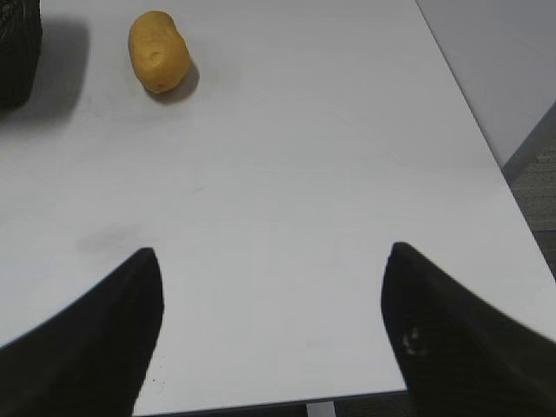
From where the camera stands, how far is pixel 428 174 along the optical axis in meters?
0.418

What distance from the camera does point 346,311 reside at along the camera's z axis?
1.106ft

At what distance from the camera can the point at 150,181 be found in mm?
402

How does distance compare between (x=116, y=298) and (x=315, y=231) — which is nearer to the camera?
(x=116, y=298)

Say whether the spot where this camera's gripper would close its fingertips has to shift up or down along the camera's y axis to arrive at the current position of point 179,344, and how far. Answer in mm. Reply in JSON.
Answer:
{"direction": "down", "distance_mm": 87}

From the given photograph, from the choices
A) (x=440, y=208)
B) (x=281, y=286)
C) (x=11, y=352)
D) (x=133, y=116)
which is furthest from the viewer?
(x=133, y=116)

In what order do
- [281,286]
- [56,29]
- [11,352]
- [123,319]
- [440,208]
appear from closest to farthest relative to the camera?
[11,352], [123,319], [281,286], [440,208], [56,29]

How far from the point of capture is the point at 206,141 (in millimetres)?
433

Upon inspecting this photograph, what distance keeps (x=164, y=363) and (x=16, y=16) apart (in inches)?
12.90

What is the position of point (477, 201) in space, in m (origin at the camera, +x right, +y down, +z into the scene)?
(0.185, 0.009, 0.401)

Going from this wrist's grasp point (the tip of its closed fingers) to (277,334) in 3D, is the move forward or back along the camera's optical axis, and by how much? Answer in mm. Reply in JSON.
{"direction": "forward", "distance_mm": 204}

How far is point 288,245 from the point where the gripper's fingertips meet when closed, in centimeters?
24.8

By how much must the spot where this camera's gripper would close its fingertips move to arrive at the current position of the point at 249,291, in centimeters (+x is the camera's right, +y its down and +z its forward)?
(-2.3, 5.4, 22.3)

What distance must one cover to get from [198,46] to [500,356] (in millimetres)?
511

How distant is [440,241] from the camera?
37.6 centimetres

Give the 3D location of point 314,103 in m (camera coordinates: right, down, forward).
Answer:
(0.039, -0.098, 0.469)

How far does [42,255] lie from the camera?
1.165ft

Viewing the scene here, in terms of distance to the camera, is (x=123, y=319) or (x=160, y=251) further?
(x=160, y=251)

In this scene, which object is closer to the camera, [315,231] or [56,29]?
[315,231]

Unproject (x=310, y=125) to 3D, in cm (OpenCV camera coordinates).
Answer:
(3.2, -7.1, 45.0)

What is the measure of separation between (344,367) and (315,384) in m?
0.024

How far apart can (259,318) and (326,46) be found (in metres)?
0.347

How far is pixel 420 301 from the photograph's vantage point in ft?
0.318

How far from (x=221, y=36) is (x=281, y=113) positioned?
0.150 meters

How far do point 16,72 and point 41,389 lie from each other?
1.412 feet

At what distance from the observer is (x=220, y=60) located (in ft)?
1.657

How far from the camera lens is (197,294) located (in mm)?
341
